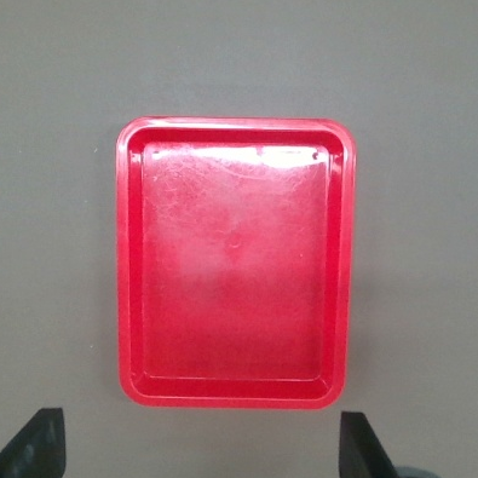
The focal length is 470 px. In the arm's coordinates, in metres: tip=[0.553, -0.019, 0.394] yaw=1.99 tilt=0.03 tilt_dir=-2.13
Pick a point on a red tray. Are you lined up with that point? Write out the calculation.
Red tray: at (232, 261)
Where the gripper would land: (231, 271)
Gap right in the image ≈ 0.001 m
Gap up in the image ≈ 0.012 m
Image right, in the arm's axes = (cos(yaw), sin(yaw)) = (cos(1.99), sin(1.99)) = (-0.407, 0.913)
Image up, in the arm's axes = (-sin(yaw), cos(yaw)) = (-0.913, -0.407)
Move = gap right · image right + gap up · image up = 0.001 · (-0.407, 0.913) + 0.012 · (-0.913, -0.407) = (-0.011, -0.004) m
Goal = tip + move = (0.553, -0.019) + (-0.011, -0.004) = (0.542, -0.023) m
Length of the move = √((-0.011)² + (-0.004)²) = 0.012 m
Lined up (within 0.02 m)? 0.012 < 0.02, so yes
